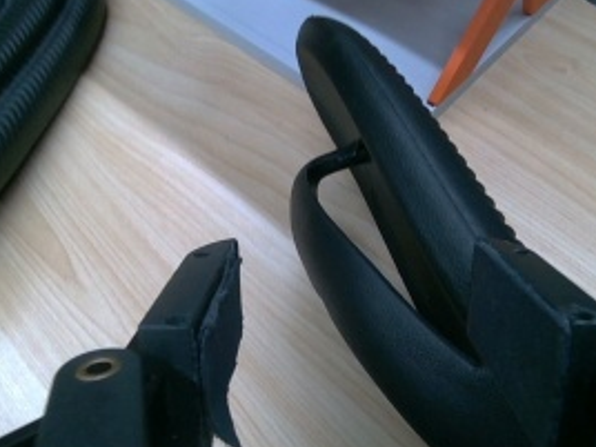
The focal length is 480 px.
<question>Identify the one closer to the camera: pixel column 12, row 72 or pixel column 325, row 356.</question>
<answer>pixel column 325, row 356</answer>
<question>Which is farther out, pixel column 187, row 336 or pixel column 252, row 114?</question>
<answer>pixel column 252, row 114</answer>
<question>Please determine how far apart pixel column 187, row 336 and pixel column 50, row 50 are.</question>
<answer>~281 millimeters</answer>
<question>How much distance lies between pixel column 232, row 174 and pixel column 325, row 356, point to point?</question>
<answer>~114 millimeters</answer>
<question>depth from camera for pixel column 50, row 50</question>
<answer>~291 millimeters</answer>
